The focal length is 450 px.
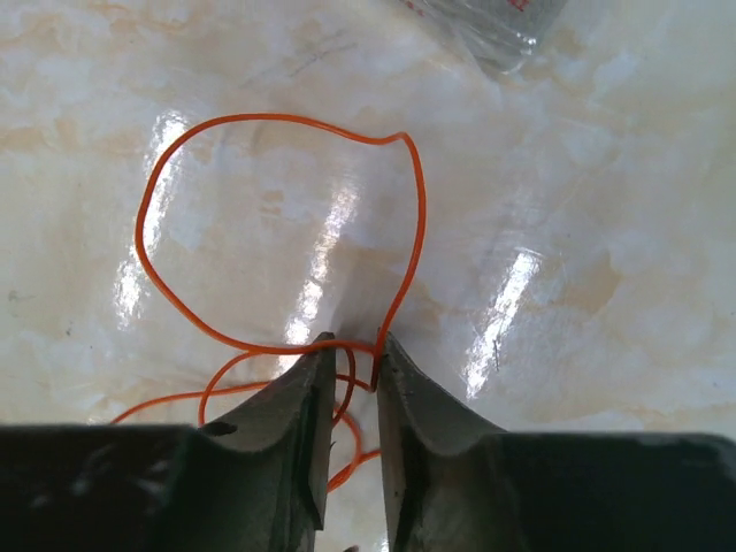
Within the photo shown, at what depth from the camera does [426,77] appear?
13.7 centimetres

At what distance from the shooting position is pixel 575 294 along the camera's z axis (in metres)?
0.146

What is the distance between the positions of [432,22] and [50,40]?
122mm

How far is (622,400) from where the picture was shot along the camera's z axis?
15.1 centimetres

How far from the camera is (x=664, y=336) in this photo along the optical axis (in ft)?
0.479

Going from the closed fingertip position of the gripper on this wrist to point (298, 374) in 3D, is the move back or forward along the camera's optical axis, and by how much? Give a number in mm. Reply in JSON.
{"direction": "back", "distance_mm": 44}

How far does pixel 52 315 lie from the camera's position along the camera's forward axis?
162 mm

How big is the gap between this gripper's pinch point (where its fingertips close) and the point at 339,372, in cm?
1.6

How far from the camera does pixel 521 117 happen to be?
0.137 metres

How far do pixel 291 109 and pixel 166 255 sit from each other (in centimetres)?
6.5

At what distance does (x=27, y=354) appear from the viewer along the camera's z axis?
16.6 cm

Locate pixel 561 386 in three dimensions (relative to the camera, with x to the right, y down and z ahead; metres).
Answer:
(0.066, 0.036, 0.152)

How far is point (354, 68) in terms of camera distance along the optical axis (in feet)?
0.454

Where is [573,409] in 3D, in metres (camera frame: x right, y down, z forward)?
(0.070, 0.045, 0.153)

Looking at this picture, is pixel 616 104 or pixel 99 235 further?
pixel 99 235

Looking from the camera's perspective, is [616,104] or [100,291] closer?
[616,104]

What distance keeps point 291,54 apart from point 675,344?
15.5 cm

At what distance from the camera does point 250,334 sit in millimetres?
157

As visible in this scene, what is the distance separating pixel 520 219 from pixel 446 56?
55mm

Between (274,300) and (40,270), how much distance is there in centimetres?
8.5

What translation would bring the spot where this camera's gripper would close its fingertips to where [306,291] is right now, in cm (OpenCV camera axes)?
(-1.7, -1.6, 0.4)

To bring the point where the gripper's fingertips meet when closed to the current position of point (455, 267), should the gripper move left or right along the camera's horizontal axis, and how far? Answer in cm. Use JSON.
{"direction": "right", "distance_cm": 3.2}

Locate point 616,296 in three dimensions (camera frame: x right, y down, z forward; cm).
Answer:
(8.1, 0.5, 14.5)
